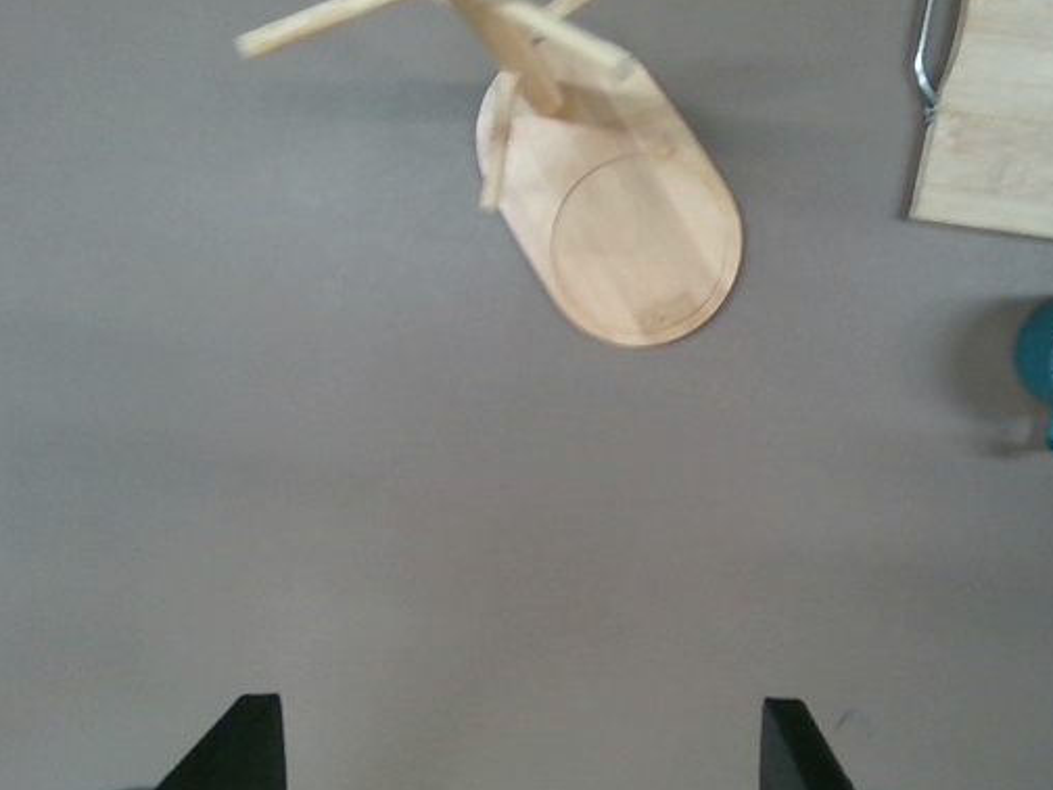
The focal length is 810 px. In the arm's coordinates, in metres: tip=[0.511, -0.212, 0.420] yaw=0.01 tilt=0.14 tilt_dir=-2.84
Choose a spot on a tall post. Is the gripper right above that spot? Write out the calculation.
Tall post: pixel (508, 42)
Where the gripper would land: (637, 447)
Error right in the picture ≈ -0.051 m
Error up in the picture ≈ 0.225 m
Picture right, in the arm's axes = (cos(yaw), sin(yaw)) = (cos(0.01), sin(0.01)) = (1.000, 0.010)
Picture up, in the arm's axes = (-sin(yaw), cos(yaw)) = (-0.010, 1.000)
Move = error right × picture right + error up × picture up = -0.051 × (1.000, 0.010) + 0.225 × (-0.010, 1.000) = (-0.053, 0.224) m
Goal = tip + move = (0.511, -0.212) + (-0.053, 0.224) = (0.458, 0.012) m
Length of the move = √((-0.053)² + 0.224²) = 0.230 m
Lined up (within 0.02 m)? 0.230 ≥ 0.02, so no
